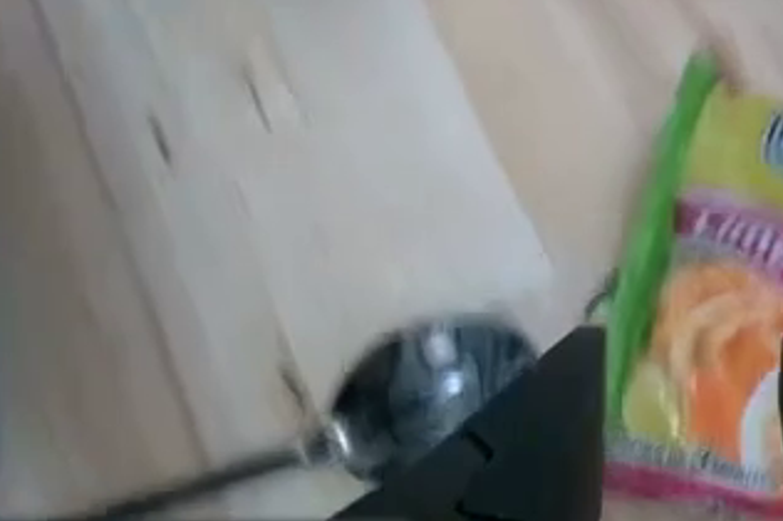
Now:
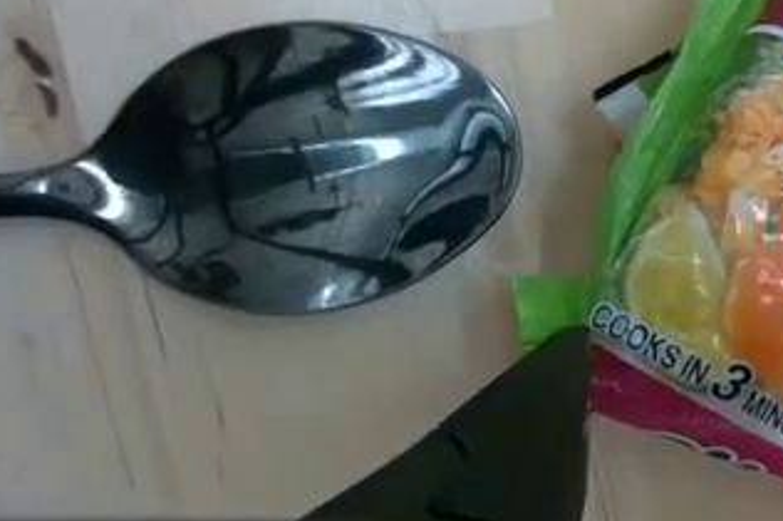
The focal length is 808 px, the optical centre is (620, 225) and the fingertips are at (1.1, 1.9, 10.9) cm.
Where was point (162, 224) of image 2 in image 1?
[362, 449]
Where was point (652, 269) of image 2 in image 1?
[637, 405]
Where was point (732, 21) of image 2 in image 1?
[654, 243]
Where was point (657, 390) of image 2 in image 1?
[654, 476]
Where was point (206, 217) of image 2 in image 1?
[383, 439]
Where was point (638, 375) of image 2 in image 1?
[641, 470]
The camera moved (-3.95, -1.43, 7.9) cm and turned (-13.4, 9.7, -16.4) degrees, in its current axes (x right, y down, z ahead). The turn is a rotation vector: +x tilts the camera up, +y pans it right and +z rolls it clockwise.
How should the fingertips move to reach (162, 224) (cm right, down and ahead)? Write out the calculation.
Same point in image 1: (362, 449)
Lens distortion: small
With the camera's turn undone = (362, 449) rotated by (13.4, -9.7, 16.4) degrees = (182, 161)
Disparity in y = 161 − 224 = -63 px
Pixels from centre = 161 − 225 = -64 px
Depth = (focal length × move down − pixels from centre × move ahead) ÷ disparity = (808 × (-1.43) − (-64) × 7.9) ÷ (-63) = (-1155.44 − (-505.6)) ÷ (-63) = -649.84 ÷ (-63) = 10.3 cm
Right of the camera = (x − centre x) × depth ÷ focal length = (162 − 620) × 10.3 ÷ 808 = -5.8 cm
Down from the camera = (y − centre y) × depth ÷ focal length = (224 − 225) × 10.3 ÷ 808 = 0.0 cm
Offset = (right, down, depth) − fingertips = (-5.8, 0.0, 10.3) − (1.1, 1.9, 10.9) = (-6.9, -1.9, -0.6) cm
Would closing now pinch that exact spot? no
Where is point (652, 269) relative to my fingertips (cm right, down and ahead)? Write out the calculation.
Same point in image 1: (637, 405)
Lens distortion: small
With the camera's turn undone = (637, 405) rotated by (13.4, -9.7, 16.4) degrees = (477, 194)
Disparity in x = 477 − 652 = -175 px
Pixels from centre = 477 − 620 = -143 px
Depth = (focal length × move right − pixels from centre × move ahead) ÷ disparity = (808 × (-3.95) − (-143) × 7.9) ÷ (-175) = (-3191.6 − (-1129.7)) ÷ (-175) = -2061.9 ÷ (-175) = 11.8 cm
Right of the camera = (x − centre x) × depth ÷ focal length = (652 − 620) × 11.8 ÷ 808 = 0.5 cm
Down from the camera = (y − centre y) × depth ÷ focal length = (269 − 225) × 11.8 ÷ 808 = 0.6 cm
Offset = (right, down, depth) − fingertips = (0.5, 0.6, 11.8) − (1.1, 1.9, 10.9) = (-0.6, -1.3, 0.9) cm
Would closing now pinch that exact spot? maybe
